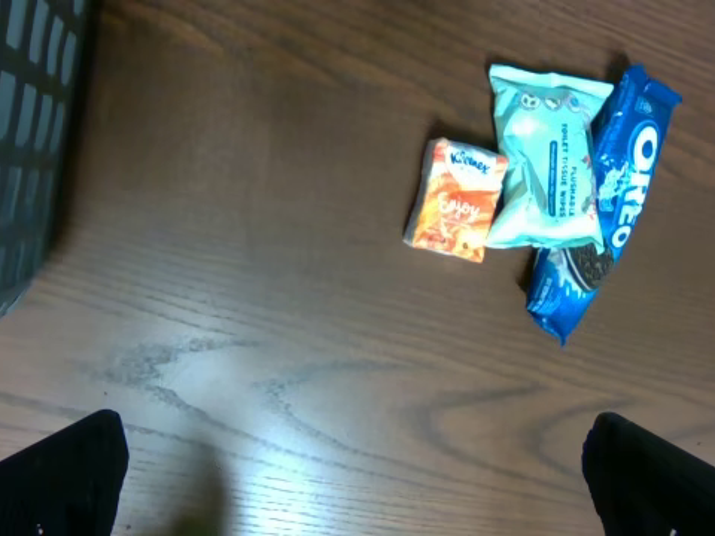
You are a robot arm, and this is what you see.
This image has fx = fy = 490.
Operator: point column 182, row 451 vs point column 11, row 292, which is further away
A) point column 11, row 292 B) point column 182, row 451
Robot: B
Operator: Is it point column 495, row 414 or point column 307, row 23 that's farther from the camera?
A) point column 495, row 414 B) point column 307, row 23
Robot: A
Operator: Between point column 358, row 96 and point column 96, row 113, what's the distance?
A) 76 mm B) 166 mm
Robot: B
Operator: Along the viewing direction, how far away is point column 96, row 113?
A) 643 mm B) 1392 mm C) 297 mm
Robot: C
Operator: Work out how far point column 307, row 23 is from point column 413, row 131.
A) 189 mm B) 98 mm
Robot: B
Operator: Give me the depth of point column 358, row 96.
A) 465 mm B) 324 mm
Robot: B
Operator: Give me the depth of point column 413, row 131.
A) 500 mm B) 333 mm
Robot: B
